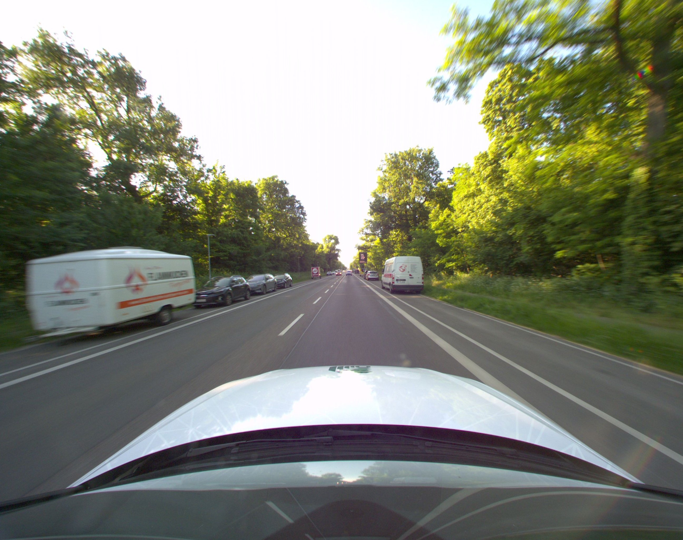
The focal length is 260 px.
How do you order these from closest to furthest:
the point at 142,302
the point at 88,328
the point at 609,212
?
1. the point at 88,328
2. the point at 142,302
3. the point at 609,212

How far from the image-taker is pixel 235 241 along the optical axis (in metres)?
37.7

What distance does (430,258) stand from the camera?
28.9m

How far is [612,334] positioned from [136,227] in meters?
22.2

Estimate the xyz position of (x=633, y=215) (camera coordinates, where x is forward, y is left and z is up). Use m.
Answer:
(9.13, -10.27, 1.86)

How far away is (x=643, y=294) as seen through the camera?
335 inches

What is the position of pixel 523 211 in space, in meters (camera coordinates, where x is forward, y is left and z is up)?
(14.98, -10.39, 3.27)

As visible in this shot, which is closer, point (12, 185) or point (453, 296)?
point (12, 185)

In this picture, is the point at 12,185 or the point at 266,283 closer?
the point at 12,185

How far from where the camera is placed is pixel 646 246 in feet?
29.3

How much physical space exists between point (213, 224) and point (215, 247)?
10.6 feet

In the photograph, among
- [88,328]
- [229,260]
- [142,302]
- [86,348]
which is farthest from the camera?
[229,260]

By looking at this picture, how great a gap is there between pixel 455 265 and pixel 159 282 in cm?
2357

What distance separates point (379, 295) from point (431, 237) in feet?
56.3

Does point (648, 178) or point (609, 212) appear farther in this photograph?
point (609, 212)

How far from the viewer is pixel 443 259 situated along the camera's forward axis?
27.6 meters

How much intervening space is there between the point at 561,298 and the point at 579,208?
4.50 meters

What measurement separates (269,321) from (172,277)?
12.6 feet

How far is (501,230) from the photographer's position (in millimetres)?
16534

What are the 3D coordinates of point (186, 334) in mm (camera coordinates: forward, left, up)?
(6848, 4274, -1733)

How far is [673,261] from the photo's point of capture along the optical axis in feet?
28.5

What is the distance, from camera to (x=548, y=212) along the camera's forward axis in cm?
1451

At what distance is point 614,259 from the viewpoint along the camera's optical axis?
10672 mm
